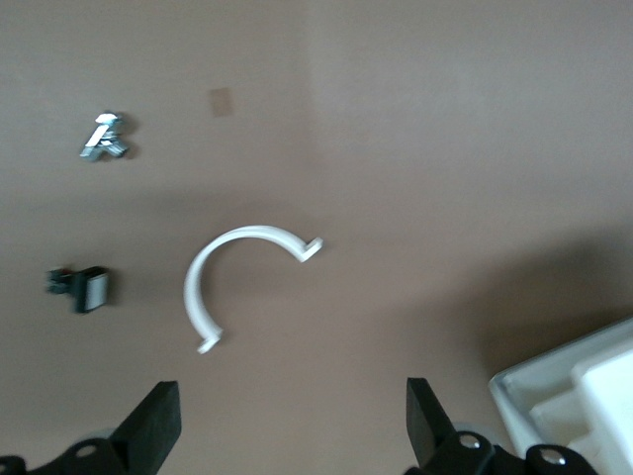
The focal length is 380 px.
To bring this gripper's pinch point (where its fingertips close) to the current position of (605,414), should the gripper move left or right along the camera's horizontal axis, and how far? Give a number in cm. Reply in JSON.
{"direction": "right", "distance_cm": 21.4}

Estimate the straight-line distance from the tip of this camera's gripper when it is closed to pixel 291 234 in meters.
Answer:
0.306

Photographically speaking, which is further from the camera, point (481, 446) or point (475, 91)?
point (475, 91)

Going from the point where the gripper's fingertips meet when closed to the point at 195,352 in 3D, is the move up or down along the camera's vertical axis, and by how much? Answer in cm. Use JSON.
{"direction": "down", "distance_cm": 8.1}

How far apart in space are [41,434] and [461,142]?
2.162 feet

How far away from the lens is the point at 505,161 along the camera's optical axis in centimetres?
45.3

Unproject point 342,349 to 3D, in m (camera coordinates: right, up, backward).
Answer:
(0.030, -0.142, -0.503)

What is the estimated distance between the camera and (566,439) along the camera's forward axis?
434 mm

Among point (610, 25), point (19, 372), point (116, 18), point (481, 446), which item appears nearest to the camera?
point (481, 446)

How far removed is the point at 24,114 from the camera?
0.414 metres

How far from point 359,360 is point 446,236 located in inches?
7.79

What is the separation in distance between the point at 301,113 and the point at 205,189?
14.0cm

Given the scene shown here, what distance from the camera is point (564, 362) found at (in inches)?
19.56

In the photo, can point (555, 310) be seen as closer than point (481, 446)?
No

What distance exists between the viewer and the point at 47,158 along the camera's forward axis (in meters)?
0.427

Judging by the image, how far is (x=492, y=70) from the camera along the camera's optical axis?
16.83 inches

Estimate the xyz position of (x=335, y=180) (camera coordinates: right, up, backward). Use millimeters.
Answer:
(19, 71, -449)

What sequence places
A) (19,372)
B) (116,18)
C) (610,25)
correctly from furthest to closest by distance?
(19,372) > (610,25) > (116,18)

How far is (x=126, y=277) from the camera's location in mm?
465

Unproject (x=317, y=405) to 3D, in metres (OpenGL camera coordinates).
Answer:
(-0.002, -0.223, -0.521)

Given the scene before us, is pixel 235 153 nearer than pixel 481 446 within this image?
No

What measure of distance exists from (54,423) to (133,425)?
52.3cm

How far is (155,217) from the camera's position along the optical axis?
44.9 cm

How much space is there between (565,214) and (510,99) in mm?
159

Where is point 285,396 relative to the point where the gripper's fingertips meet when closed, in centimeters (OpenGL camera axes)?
(-3.6, -14.6, -35.1)

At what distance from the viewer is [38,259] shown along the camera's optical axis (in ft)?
1.489

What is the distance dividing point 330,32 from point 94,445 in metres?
0.421
